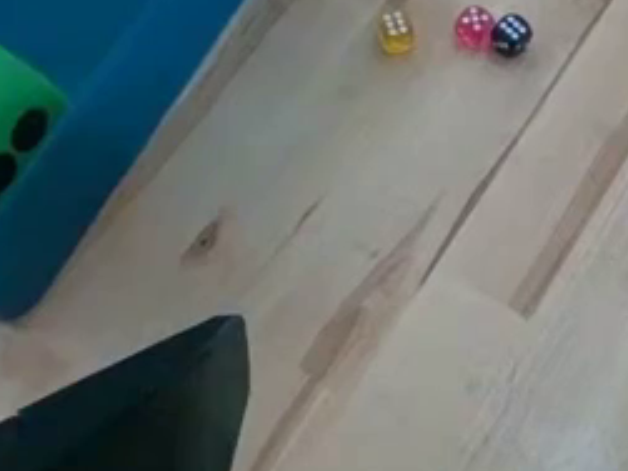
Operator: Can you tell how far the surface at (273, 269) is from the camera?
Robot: approximately 0.337 m
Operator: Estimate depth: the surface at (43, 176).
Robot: approximately 0.295 m
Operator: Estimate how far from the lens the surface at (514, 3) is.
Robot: approximately 0.363 m
